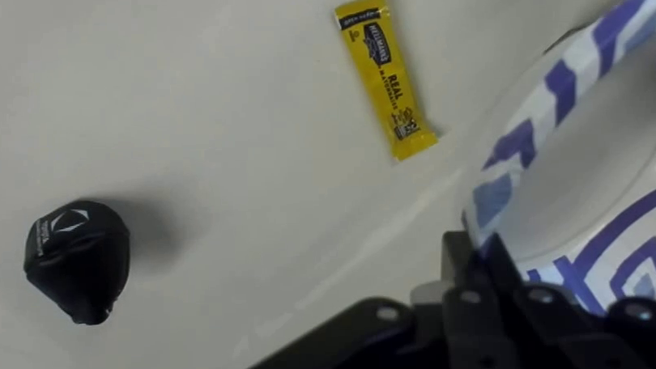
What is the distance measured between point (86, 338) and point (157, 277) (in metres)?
0.077

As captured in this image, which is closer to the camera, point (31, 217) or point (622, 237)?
point (622, 237)

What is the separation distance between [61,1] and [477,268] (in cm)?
24.6

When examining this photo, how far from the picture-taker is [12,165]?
34.2cm

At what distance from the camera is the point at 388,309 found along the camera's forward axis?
12.0cm

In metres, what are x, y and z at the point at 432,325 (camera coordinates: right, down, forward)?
(0.022, 0.030, 0.124)

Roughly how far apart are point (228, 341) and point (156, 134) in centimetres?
19.7

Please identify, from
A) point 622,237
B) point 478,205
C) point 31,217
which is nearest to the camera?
point 478,205

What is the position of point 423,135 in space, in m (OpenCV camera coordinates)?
(0.061, -0.031, 0.375)

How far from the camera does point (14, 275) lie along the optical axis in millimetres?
389

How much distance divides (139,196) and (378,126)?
0.152 m

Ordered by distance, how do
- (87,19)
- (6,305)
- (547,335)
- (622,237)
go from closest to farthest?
(547,335)
(622,237)
(87,19)
(6,305)

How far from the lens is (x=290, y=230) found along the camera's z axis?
16.19 inches

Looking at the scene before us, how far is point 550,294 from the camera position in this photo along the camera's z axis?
4.90 inches

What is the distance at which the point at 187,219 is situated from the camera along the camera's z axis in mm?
388

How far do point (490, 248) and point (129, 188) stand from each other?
0.881 feet

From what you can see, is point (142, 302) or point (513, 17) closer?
point (513, 17)

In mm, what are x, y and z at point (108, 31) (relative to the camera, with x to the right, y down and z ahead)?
(-108, -76, 305)

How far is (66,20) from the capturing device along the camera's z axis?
0.299 metres

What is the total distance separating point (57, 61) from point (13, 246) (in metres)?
0.131

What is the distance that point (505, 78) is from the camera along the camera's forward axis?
0.367m

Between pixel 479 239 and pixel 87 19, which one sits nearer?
pixel 479 239

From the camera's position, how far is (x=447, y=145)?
0.391 m
